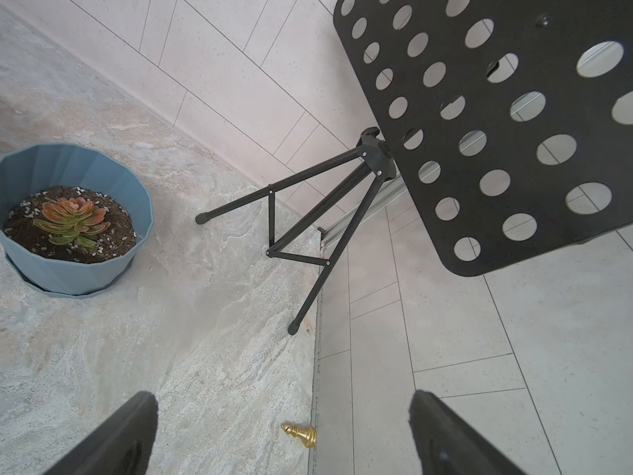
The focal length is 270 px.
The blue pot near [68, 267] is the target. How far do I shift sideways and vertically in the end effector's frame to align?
Left: 20.3 cm, down: 3.6 cm
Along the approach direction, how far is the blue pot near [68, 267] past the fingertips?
15.4 cm
